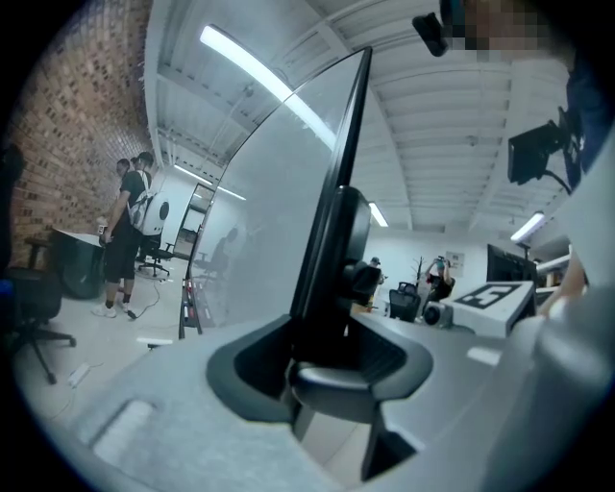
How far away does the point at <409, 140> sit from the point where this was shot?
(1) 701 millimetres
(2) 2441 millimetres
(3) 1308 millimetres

3

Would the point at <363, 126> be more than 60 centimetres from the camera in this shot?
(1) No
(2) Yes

2

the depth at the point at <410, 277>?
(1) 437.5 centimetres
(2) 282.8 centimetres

2

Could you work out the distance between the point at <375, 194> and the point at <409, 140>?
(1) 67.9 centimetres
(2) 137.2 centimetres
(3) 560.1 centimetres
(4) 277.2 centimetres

2

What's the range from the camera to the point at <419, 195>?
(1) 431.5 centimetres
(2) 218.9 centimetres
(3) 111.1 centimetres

2

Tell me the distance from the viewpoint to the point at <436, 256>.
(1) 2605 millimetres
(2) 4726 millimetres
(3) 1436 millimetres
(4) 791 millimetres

1

